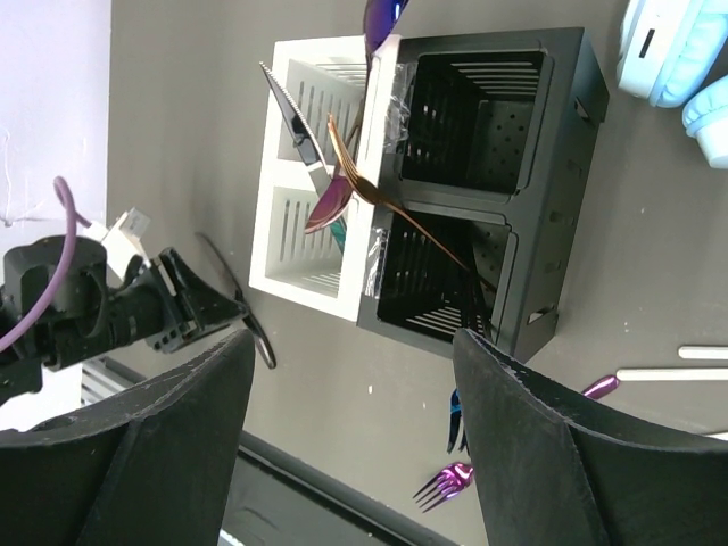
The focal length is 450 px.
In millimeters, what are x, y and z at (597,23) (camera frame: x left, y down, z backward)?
(-173, -188, -326)

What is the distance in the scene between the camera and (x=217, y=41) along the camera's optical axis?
0.556m

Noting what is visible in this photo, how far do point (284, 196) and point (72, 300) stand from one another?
0.204m

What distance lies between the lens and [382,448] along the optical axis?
0.461 meters

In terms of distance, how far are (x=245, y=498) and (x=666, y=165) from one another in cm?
59.2

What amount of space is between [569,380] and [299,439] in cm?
31.4

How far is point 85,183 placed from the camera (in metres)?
0.763

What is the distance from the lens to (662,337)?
31.8 centimetres

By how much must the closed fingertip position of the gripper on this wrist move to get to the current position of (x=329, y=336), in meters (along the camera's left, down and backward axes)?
(0.034, 0.045, -0.341)

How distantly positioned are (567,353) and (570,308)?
0.036 metres

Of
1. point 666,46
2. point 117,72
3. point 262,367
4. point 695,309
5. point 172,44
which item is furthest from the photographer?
point 117,72

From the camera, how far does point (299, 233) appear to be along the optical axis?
380mm

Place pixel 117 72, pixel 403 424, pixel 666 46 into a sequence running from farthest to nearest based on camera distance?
pixel 117 72 > pixel 403 424 > pixel 666 46

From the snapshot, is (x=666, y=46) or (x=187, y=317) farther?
(x=187, y=317)

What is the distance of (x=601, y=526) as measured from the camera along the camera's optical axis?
62 millimetres

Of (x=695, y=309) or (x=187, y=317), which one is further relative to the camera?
(x=187, y=317)

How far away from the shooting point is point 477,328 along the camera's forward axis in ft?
0.898

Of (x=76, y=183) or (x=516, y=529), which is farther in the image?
(x=76, y=183)

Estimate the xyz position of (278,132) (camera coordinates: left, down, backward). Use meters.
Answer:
(0.065, -0.109, -0.335)

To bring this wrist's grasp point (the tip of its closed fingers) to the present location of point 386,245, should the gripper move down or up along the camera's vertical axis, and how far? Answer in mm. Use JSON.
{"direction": "up", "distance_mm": 41}

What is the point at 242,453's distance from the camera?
58.9cm

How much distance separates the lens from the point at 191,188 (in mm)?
605

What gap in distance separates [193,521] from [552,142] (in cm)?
22.8

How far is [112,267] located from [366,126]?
13.36 inches

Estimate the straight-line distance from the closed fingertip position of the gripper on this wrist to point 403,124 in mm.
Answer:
176

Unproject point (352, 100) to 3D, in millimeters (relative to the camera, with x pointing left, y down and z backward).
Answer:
(10, -151, -381)

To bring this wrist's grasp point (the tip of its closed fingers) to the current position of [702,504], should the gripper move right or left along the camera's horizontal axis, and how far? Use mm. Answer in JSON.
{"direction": "right", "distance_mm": 39}
